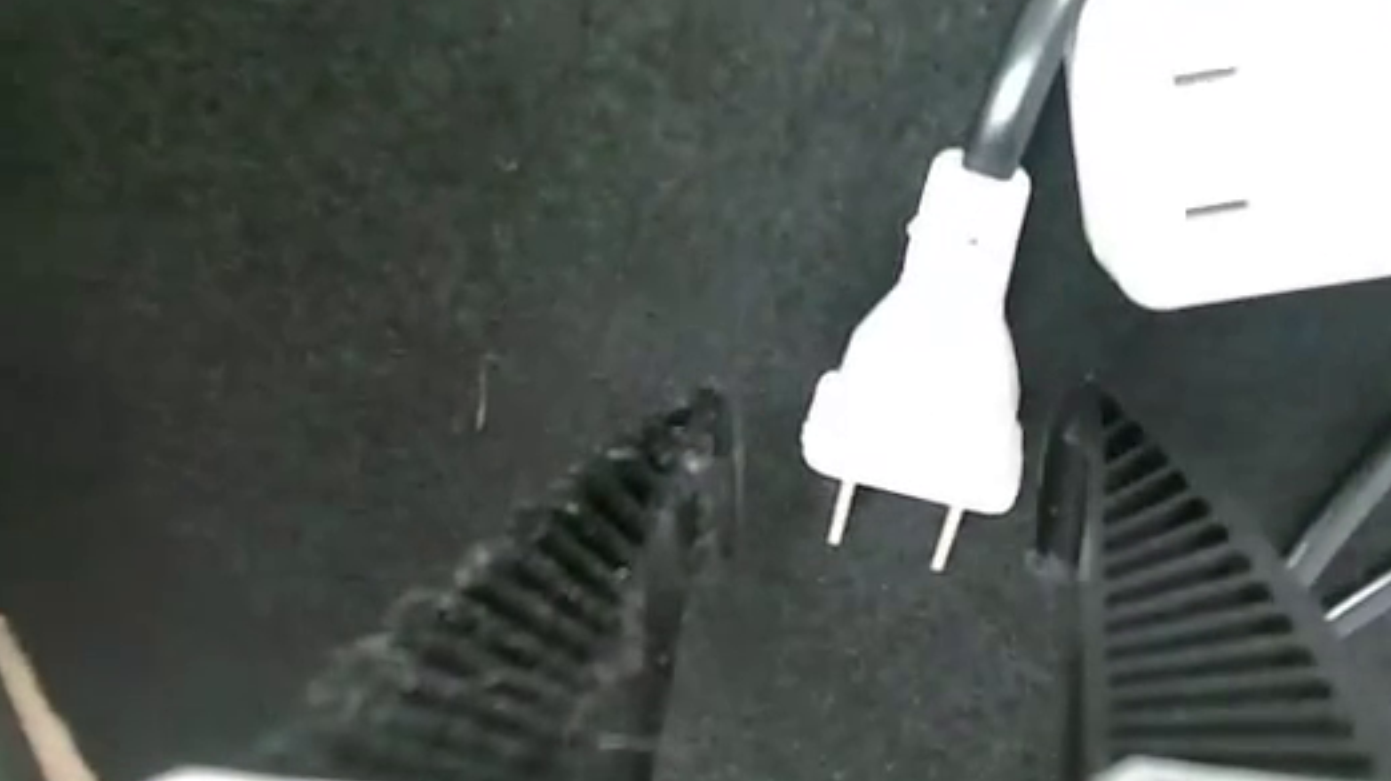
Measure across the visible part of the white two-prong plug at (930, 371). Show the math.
Physical size ≈ 3.5 cm
Edge pixels: (901, 495), (977, 174)
Size in the image = √((977 - 901)² + (495 - 174)²) = 330 px
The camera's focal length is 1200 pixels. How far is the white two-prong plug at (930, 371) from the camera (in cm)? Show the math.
Depth = focal length · physical size / size in the image = 1200 · 3.5 / 330 = 12.7 cm
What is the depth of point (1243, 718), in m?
0.09
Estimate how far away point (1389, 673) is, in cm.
15.3
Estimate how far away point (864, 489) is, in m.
0.14
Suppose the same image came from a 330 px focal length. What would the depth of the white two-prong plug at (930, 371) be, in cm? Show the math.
Depth = focal length · physical size / size in the image = 330 · 3.5 / 330 = 3.5 cm
